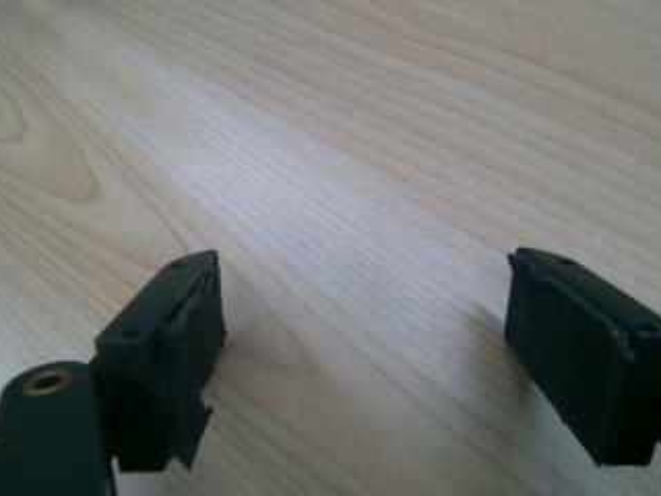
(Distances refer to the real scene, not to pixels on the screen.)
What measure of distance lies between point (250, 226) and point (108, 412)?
0.071m

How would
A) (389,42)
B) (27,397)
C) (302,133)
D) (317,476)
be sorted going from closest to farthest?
(27,397)
(317,476)
(302,133)
(389,42)

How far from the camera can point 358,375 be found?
0.345 ft

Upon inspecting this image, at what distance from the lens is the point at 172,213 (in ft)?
0.413

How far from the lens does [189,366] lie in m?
0.070

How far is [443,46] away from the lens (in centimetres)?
16.2

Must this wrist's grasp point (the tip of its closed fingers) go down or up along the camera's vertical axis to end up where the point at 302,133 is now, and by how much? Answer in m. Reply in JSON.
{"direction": "up", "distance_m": 0.043}

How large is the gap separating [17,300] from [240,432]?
6.7cm

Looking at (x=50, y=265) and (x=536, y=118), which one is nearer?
(x=50, y=265)

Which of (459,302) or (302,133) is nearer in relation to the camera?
(459,302)

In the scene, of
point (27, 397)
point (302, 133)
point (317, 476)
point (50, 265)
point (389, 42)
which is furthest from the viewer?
point (389, 42)

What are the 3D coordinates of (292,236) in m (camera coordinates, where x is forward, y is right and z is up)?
(0.123, -0.010, 0.003)

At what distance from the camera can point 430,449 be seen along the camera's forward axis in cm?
9.8

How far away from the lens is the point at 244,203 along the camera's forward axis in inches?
5.04

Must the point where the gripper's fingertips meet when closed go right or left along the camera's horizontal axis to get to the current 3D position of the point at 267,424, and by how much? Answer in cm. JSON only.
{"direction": "left", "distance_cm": 2.2}

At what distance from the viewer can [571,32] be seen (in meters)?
0.165

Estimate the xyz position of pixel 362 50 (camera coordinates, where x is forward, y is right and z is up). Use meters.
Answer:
(0.161, 0.011, 0.071)

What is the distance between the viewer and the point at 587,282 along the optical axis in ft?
0.245

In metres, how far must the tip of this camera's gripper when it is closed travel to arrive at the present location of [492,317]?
0.034

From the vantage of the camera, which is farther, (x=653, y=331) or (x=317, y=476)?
(x=317, y=476)

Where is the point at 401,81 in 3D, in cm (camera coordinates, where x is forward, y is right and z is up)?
(15.3, 2.4, 5.7)

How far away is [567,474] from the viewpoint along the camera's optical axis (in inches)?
3.78

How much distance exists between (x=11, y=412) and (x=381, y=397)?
71 millimetres

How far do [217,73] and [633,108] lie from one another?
13.9 cm

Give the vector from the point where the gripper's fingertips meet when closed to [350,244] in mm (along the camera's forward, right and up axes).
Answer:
(10, -3, 7)

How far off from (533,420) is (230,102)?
0.126 meters

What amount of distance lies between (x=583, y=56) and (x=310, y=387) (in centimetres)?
14.8
